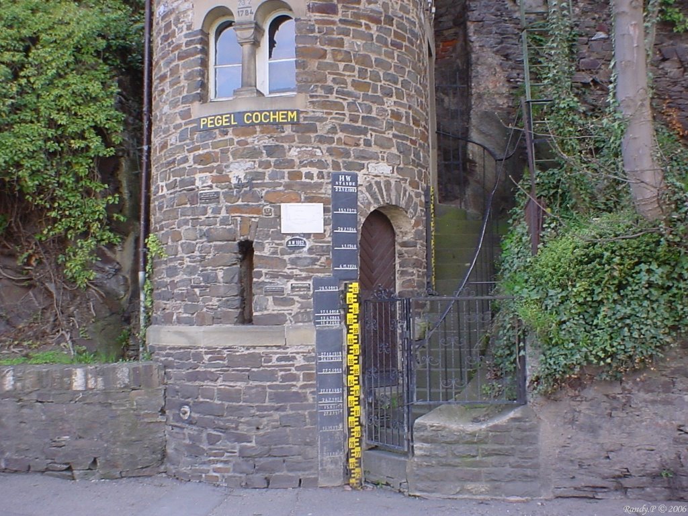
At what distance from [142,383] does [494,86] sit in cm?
771

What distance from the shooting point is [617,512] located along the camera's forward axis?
5.91 metres

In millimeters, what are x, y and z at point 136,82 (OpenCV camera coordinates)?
(-3371, -2847, 9883)

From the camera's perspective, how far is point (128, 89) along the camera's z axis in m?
9.72

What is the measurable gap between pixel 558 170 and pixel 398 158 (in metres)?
2.13

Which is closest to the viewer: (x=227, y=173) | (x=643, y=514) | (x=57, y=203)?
(x=643, y=514)

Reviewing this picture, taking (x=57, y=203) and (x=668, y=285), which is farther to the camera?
(x=57, y=203)

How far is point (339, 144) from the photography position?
283 inches

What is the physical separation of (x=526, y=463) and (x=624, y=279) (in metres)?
2.13

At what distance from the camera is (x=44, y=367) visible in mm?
7492

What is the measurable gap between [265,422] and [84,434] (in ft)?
7.59

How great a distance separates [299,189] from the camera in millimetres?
7035

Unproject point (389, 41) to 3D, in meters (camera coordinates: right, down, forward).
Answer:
(0.57, -2.72, 7.65)

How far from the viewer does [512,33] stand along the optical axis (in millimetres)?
11125

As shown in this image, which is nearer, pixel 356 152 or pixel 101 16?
pixel 356 152

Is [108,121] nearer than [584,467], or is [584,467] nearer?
[584,467]

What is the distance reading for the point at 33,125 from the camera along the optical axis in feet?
26.7

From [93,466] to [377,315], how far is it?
3880 millimetres

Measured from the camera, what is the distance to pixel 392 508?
617 centimetres

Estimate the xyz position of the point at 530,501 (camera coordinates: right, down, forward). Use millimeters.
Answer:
(1923, 2511, 6266)

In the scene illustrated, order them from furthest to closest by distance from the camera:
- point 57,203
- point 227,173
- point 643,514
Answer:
point 57,203
point 227,173
point 643,514

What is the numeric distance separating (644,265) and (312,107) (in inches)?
157

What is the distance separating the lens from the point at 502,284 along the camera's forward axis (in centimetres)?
750
